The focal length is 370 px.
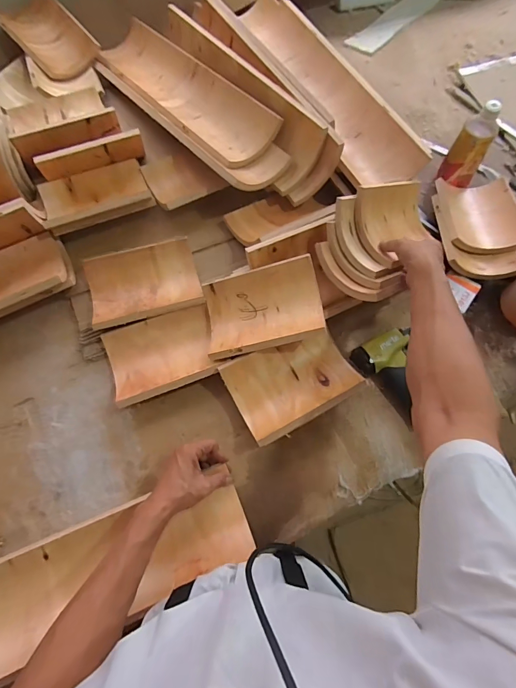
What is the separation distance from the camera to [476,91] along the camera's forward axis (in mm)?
929

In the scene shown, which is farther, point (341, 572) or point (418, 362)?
point (341, 572)

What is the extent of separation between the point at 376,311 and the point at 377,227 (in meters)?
0.155

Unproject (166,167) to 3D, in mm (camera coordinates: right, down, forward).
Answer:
(-191, -366, 762)

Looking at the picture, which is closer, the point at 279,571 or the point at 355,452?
the point at 279,571

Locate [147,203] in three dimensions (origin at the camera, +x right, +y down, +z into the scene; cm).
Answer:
(-21.2, -26.9, 70.5)

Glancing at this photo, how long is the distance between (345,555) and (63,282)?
1.192 m

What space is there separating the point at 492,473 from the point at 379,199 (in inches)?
19.48

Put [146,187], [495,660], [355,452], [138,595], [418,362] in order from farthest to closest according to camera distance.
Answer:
[146,187] → [355,452] → [138,595] → [418,362] → [495,660]

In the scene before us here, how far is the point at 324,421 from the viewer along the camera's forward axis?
0.617 meters

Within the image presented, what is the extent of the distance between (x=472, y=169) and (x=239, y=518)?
819mm

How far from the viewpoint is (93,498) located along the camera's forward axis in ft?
1.890

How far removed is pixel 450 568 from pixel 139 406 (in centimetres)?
49.6

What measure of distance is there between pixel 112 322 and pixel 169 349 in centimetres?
10.8

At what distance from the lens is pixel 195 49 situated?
825 mm

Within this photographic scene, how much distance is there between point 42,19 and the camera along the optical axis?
0.850 m

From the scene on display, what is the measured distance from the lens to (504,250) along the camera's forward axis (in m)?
0.693

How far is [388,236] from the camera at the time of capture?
0.659m

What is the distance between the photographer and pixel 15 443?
23.37 inches

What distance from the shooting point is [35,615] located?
1.659ft

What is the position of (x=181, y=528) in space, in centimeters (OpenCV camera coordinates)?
(-11.5, 27.5, 54.9)

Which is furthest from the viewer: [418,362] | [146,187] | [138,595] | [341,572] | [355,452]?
[341,572]

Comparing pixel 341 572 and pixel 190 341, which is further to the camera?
pixel 341 572
